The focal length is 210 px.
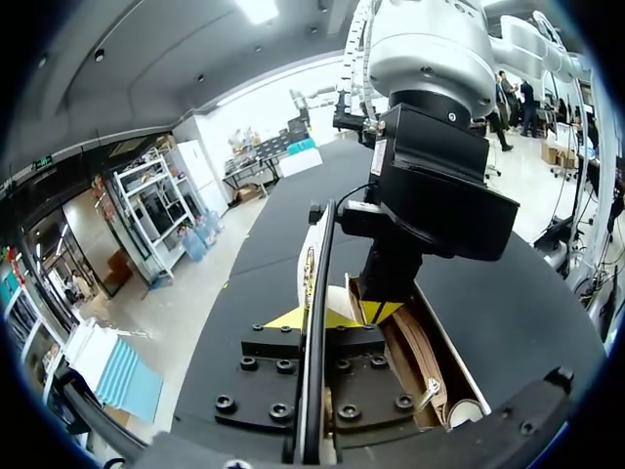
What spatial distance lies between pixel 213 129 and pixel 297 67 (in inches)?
117.95

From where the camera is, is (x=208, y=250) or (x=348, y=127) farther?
(x=208, y=250)

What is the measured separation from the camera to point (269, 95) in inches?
189.19

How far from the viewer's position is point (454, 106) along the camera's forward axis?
0.091 metres

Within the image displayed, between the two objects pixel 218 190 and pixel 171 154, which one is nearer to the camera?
pixel 171 154

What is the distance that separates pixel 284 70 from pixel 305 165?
4696 millimetres

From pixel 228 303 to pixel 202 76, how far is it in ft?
19.432

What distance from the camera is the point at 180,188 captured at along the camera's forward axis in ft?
12.532

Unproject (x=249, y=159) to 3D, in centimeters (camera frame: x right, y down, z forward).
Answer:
(-177.9, -205.8, 542.2)

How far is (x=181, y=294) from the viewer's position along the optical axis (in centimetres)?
224.1

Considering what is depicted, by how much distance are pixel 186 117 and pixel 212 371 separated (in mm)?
6269

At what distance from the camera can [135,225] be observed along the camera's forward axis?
231.7 centimetres

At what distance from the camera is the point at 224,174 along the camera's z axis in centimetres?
538.7

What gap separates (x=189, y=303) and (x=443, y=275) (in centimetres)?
249.3

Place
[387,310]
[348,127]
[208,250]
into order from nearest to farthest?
[348,127] < [387,310] < [208,250]

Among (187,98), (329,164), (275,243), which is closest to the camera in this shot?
(275,243)

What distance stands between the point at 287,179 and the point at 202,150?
4.727 meters

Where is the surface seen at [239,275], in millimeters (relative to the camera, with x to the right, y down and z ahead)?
(-201, 118, 541)

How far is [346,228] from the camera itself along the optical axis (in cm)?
14.4

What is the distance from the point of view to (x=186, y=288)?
7.609ft

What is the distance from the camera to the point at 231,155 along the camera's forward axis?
553.4cm

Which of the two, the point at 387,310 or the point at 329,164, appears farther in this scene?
the point at 329,164

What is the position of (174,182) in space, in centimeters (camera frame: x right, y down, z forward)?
(-281.5, -102.4, 345.1)
